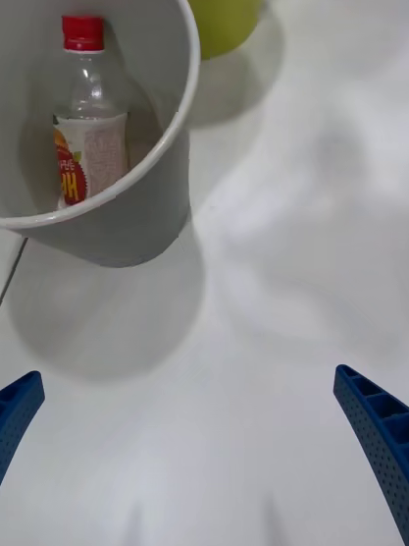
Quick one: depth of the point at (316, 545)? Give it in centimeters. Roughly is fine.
38 cm
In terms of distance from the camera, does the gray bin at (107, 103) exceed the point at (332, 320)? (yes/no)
no
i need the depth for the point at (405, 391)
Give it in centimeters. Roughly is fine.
40 cm
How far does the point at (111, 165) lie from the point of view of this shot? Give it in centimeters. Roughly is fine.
33 cm
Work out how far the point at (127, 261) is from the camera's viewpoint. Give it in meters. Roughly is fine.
0.39 m
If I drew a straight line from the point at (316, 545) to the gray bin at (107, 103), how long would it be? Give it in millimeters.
451 mm
